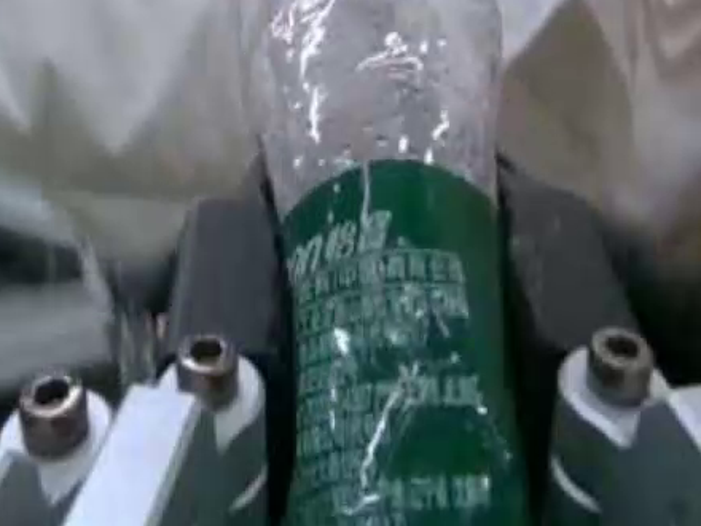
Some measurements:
| true distance the bottle near (x=367, y=37) to point (x=13, y=117) (centimeters) | 38.1 |
| range offset point (x=88, y=215) behind the bottle near (x=367, y=37) (centimeters) | 36.9 |
| point (x=13, y=117) range from camera (centimeters) | 43.8 |
| point (x=391, y=78) vs point (x=534, y=82) closest | point (x=391, y=78) |
| estimated 3D distance, point (x=534, y=82) to point (x=477, y=8) (centimeters) | 43.1 |
| point (x=693, y=50) depth from viewpoint (centimeters) | 73.2 |
| farther object (point (x=572, y=90) | point (x=477, y=8)) | point (x=572, y=90) |
